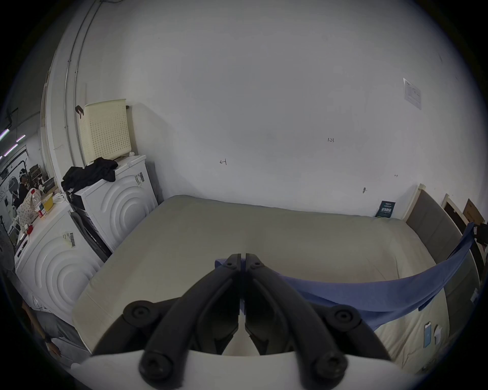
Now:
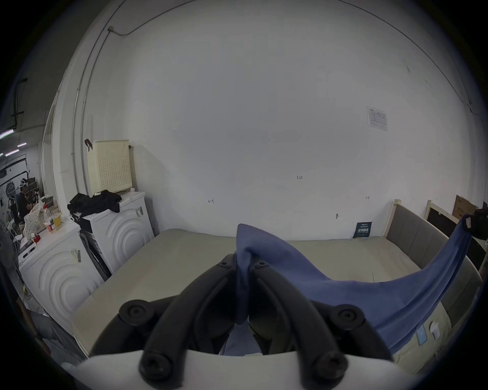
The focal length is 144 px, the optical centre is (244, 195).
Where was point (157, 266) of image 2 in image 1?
[160, 242]
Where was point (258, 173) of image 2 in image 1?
[282, 131]
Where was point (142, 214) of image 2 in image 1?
[143, 181]
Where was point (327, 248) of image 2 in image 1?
[352, 226]
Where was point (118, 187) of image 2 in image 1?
[115, 153]
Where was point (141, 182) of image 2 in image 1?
[142, 145]
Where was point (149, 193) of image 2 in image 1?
[151, 156]
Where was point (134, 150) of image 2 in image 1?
[132, 110]
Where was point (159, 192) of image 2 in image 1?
[162, 154]
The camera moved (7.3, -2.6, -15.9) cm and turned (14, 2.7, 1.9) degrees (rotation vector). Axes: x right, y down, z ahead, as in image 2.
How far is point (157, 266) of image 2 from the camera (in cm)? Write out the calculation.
Same point in image 1: (160, 242)
Lens distortion: too large to triangulate
Depth by eye ≈ 68.9 cm
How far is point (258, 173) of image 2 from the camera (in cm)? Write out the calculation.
Same point in image 1: (282, 131)
Lens distortion: too large to triangulate
Depth by eye ≈ 95.7 cm
